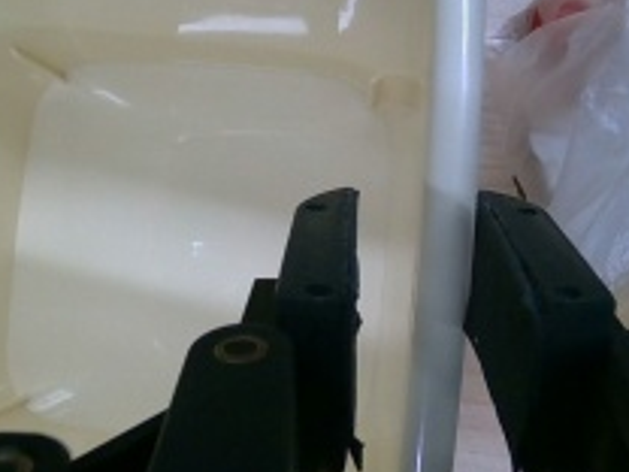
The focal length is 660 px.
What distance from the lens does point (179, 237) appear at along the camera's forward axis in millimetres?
258

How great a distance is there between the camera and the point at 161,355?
25.8 centimetres

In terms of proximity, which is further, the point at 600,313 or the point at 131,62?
the point at 131,62

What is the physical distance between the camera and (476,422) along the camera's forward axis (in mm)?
249

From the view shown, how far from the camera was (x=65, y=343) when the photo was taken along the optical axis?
10.26 inches

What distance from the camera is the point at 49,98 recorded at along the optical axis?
0.855 ft

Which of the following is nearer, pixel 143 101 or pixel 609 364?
pixel 609 364

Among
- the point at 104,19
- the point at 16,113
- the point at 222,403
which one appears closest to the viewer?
the point at 222,403

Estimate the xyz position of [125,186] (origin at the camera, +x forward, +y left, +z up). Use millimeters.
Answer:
(260, 73, 20)

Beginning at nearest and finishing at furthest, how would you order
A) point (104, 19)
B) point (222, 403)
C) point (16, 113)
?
point (222, 403)
point (104, 19)
point (16, 113)

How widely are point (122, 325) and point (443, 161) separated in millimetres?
200

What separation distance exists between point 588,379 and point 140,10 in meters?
0.188

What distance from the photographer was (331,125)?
0.838 feet

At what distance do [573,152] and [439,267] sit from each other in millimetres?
59

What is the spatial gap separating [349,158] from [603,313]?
19.0 cm

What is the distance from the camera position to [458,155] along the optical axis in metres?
0.086

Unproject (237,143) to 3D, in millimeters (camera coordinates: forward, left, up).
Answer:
(257, 30, 36)

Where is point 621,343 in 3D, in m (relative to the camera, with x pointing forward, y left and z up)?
(0.067, -0.032, -0.011)

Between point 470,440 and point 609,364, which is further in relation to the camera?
point 470,440

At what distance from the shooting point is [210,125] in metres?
0.257

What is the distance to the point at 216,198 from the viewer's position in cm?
25.7

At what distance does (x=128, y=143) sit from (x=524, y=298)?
0.704 feet
